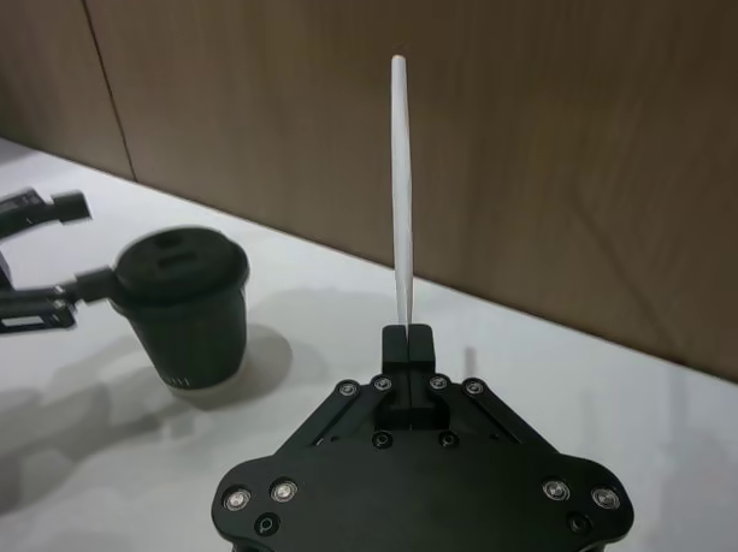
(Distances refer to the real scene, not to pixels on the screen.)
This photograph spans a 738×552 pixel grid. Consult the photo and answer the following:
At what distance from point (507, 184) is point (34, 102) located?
69.2 centimetres

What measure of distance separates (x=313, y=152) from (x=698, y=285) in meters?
0.340

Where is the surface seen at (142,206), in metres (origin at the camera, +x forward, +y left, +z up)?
(0.591, 0.283, 0.088)

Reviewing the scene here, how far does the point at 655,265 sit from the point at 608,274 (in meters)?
0.033

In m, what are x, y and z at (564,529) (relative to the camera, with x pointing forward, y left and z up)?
(0.097, -0.041, -0.053)

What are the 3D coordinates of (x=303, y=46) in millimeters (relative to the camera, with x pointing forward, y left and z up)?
(406, 56, 199)

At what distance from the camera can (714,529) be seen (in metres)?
0.285

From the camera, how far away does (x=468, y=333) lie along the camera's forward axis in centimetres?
40.3

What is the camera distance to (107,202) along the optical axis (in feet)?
1.963

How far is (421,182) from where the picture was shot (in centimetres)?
40.9

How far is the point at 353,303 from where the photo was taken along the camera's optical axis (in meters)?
0.432

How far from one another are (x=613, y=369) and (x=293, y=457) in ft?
1.111

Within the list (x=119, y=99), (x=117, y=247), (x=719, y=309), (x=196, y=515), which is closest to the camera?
(x=196, y=515)

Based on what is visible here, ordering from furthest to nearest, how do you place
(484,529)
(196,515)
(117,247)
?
(117,247) → (196,515) → (484,529)

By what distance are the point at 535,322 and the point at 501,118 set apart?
17.8cm

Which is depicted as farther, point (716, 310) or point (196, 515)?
point (716, 310)

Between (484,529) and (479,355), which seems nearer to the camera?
(484,529)

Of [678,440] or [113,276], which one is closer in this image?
[113,276]

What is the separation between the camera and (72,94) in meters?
0.620

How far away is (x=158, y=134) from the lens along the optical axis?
56.8cm

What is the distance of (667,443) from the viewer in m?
0.332

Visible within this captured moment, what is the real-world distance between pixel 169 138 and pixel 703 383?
0.592 meters

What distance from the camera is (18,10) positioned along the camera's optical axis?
0.586 meters
